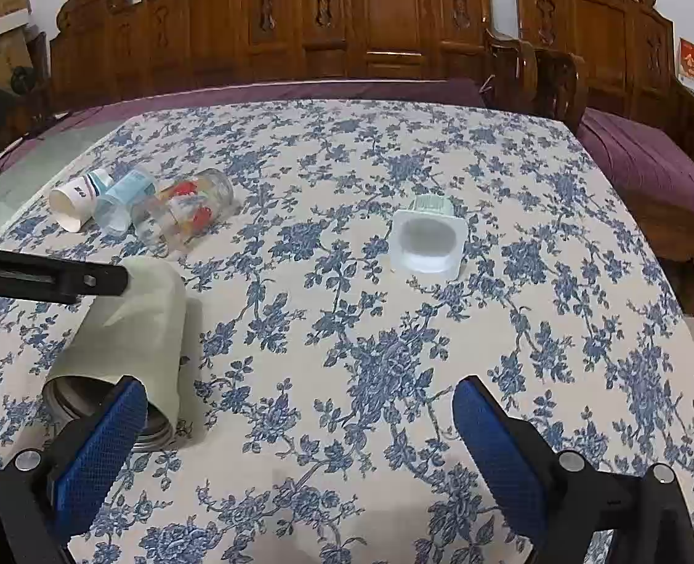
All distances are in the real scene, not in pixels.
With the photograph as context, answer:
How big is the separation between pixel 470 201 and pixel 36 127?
203.1cm

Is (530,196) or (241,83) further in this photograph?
(241,83)

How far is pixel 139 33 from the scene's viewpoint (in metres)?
1.238

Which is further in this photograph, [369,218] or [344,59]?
[344,59]

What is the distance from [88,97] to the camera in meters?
1.426

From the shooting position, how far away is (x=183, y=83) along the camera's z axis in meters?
1.345

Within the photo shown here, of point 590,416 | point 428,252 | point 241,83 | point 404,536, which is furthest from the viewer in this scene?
point 241,83

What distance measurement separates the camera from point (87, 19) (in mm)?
1196

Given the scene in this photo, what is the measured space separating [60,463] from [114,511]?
19.2 cm

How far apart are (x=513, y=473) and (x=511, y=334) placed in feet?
0.762

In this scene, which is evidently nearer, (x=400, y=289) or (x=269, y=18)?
(x=400, y=289)

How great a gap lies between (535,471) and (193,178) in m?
0.404

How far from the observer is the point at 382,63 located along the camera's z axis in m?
1.192

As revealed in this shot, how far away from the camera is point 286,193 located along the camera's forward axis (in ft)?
1.484

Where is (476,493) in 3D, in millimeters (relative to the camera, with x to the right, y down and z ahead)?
(86, 132, 203)

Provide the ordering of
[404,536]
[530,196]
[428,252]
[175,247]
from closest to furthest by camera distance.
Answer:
[404,536], [428,252], [175,247], [530,196]

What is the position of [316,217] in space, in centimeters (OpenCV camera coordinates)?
(-3.3, -7.1, 41.4)

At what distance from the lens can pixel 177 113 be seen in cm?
74.5

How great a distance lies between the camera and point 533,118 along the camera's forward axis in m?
0.647

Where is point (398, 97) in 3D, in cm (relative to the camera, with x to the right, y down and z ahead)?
(16.7, -54.7, 103.5)

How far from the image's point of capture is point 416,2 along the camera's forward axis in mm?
1050

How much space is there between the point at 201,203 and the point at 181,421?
230 mm

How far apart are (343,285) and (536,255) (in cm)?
20.3
